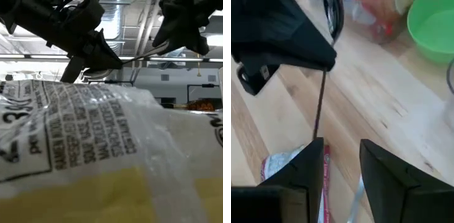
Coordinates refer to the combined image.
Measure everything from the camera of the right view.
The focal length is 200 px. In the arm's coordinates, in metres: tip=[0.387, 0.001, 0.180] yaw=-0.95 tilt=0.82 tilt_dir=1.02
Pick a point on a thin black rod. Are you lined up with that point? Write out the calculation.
Thin black rod: at (319, 107)
Where the gripper would land if lowered vertically: (385, 175)
Gap right in the image ≈ -0.096 m
Gap up in the image ≈ 0.114 m
Image right, in the arm's axes = (cos(yaw), sin(yaw)) = (cos(-0.95), sin(-0.95)) = (0.582, -0.813)
Image up, in the arm's axes = (-sin(yaw), cos(yaw)) = (0.813, 0.582)
Move = gap right * image right + gap up * image up = -0.096 * (0.582, -0.813) + 0.114 * (0.813, 0.582) = (0.037, 0.144) m
Target = tip + move = (0.387, 0.001) + (0.037, 0.144) = (0.424, 0.145) m
Distance to move = sqrt(0.037^2 + 0.144^2) = 0.149 m
Lined up (within 0.02 m)? 0.149 >= 0.02, so no
